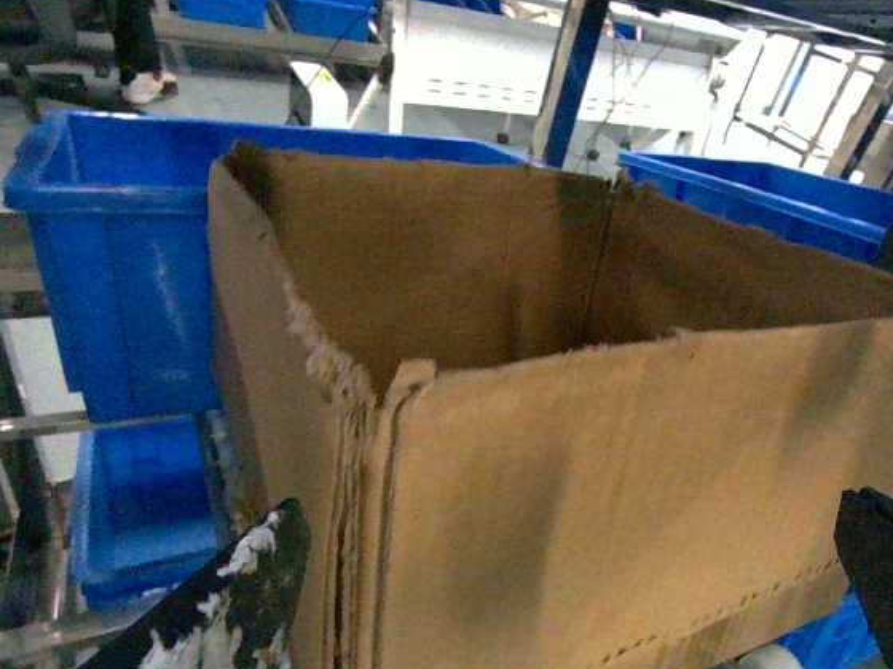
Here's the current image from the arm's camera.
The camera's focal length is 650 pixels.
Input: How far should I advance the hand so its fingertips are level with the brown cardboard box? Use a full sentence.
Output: Looking down the gripper's axis, the fingertips are behind the brown cardboard box by 7.8 centimeters.
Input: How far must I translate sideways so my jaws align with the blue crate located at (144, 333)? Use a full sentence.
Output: The off-center distance of the blue crate located at (144, 333) from the gripper centerline is 27.0 centimeters left.
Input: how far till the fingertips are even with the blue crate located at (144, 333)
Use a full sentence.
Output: Looking down the gripper's axis, the fingertips are behind the blue crate located at (144, 333) by 32.3 centimeters.
